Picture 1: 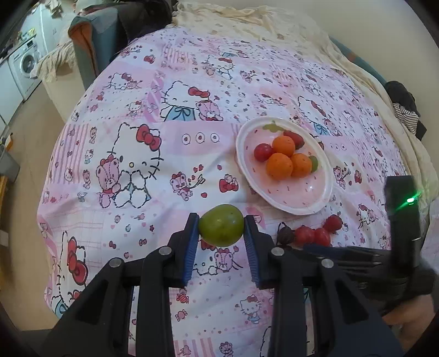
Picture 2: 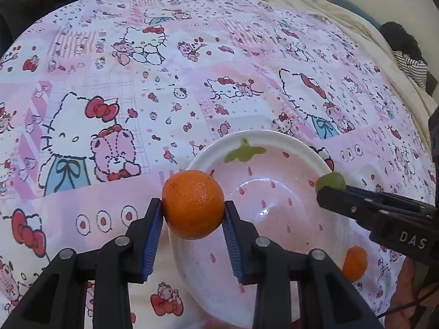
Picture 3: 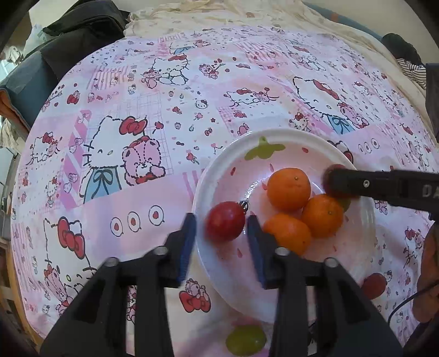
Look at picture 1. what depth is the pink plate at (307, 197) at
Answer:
That's 26.3 cm.
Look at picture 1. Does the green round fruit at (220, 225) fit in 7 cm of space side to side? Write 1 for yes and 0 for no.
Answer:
1
